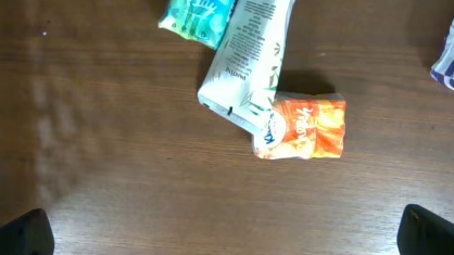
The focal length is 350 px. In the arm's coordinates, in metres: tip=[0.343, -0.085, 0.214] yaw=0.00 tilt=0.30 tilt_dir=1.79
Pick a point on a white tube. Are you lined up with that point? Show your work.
White tube: pixel (240, 84)
Spot straight below the gripper: (243, 107)
Error right in the picture ≈ -0.003 m
Error up in the picture ≈ 0.019 m
Picture right, in the arm's axes = (cos(yaw), sin(yaw)) = (cos(0.00), sin(0.00)) = (1.000, 0.000)
Picture up, in the arm's axes = (-sin(yaw), cos(yaw)) = (0.000, 1.000)
Move = error right × picture right + error up × picture up = -0.003 × (1.000, 0.000) + 0.019 × (0.000, 1.000) = (-0.003, 0.019) m
New position = tip + move = (0.343, -0.085) + (-0.003, 0.019) = (0.340, -0.066) m
Length of the move = √((-0.003)² + 0.019²) = 0.019 m
Lined up (within 0.02 m)? 0.019 < 0.02, so yes
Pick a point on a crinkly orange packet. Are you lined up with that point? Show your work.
Crinkly orange packet: pixel (303, 135)
Spot straight below the gripper: (243, 107)
Error right in the picture ≈ 0.049 m
Error up in the picture ≈ -0.024 m
Picture right, in the arm's axes = (cos(yaw), sin(yaw)) = (cos(0.00), sin(0.00)) = (1.000, 0.000)
Picture up, in the arm's axes = (-sin(yaw), cos(yaw)) = (0.000, 1.000)
Move = error right × picture right + error up × picture up = 0.049 × (1.000, 0.000) + (-0.024) × (0.000, 1.000) = (0.049, -0.024) m
New position = tip + move = (0.343, -0.085) + (0.049, -0.024) = (0.392, -0.109) m
Length of the move = √(0.049² + (-0.024)²) = 0.055 m
Lined up (within 0.02 m)? 0.055 ≥ 0.02, so no
